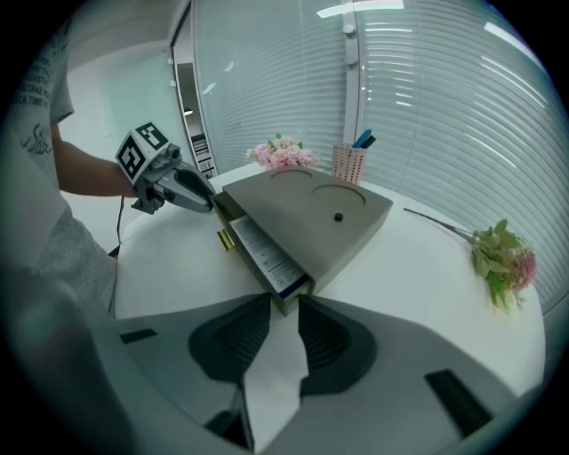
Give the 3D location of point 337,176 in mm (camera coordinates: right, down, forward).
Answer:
(129, -123, 311)

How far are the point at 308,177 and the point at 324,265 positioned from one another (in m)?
0.190

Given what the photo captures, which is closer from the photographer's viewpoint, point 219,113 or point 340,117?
point 340,117

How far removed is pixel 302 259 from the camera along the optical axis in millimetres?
110

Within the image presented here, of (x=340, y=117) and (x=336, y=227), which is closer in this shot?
(x=336, y=227)

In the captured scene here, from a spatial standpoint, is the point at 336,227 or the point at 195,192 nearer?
the point at 336,227

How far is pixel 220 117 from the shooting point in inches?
25.88

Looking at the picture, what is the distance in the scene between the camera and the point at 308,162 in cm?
31.9

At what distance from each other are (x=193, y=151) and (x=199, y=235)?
1933 mm

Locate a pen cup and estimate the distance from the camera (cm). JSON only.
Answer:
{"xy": [348, 163], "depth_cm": 27.6}

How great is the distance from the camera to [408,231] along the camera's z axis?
0.189 meters

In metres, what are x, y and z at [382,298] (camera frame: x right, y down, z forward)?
(0.107, 0.080, 0.118)

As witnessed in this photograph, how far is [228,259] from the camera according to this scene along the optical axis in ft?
0.564

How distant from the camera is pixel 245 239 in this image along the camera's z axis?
133 mm

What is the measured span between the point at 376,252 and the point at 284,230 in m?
0.136

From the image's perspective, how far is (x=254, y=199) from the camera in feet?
0.601

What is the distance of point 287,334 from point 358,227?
13.0 centimetres

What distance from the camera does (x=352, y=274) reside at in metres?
0.145
